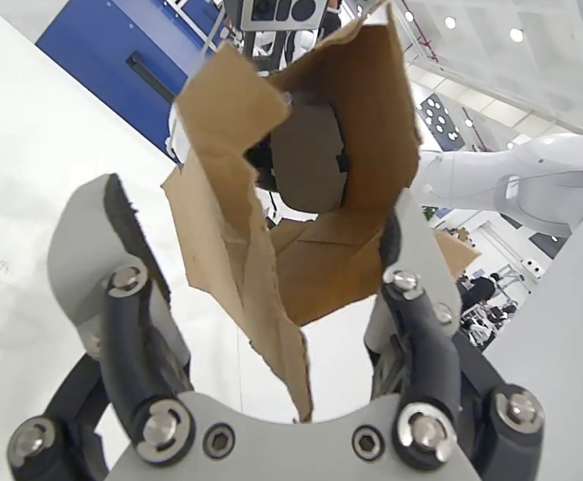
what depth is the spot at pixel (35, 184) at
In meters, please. Roughly 0.374 meters.
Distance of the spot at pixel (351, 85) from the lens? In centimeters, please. Roughly 13.7 centimeters.
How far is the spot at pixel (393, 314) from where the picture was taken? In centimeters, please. Roughly 9.0 centimeters.
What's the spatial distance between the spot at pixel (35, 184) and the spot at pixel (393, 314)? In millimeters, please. Roughly 426 millimeters.
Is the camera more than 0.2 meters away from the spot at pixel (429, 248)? No.
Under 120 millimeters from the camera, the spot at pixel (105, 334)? Yes.
